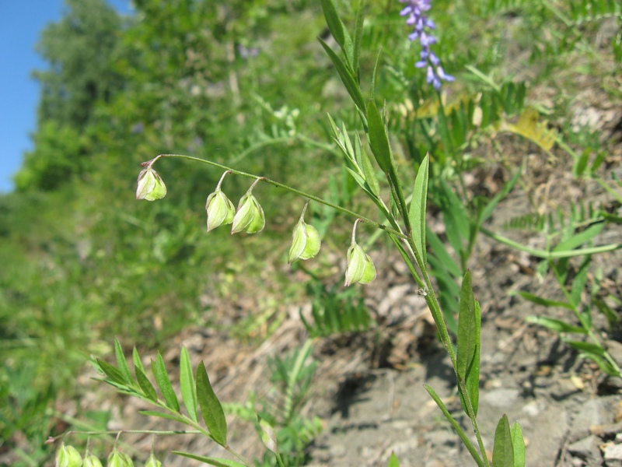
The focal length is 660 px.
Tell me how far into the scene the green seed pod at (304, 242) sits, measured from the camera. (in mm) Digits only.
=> 112
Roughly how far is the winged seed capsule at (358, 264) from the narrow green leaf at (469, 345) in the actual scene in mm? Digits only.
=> 22
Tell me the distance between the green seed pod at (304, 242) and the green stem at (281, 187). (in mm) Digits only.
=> 12
